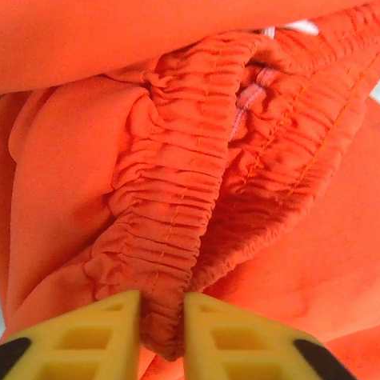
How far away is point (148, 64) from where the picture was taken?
10.1 cm

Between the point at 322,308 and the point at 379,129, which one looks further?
the point at 379,129

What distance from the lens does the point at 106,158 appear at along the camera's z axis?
99mm

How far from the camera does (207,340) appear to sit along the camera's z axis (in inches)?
2.56

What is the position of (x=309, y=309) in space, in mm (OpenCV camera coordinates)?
(44, 44, 119)

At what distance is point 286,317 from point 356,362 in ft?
0.183

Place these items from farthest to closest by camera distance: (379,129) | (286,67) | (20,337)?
(379,129) > (286,67) > (20,337)

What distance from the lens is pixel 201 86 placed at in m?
0.099

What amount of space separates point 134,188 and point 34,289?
1.85 inches

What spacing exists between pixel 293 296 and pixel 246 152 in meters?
0.056

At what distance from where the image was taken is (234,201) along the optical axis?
0.111 meters

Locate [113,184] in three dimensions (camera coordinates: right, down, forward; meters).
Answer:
(-0.025, -0.002, 0.099)

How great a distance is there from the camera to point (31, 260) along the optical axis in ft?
0.326

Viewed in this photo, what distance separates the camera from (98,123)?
3.90 inches

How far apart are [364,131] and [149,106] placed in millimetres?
98

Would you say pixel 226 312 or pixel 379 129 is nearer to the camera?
pixel 226 312

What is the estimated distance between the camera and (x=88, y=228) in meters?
0.100

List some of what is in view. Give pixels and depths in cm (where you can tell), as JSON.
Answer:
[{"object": "white drawstring", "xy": [293, 28]}, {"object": "gathered elastic waistband", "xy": [173, 230], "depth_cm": 9.1}]
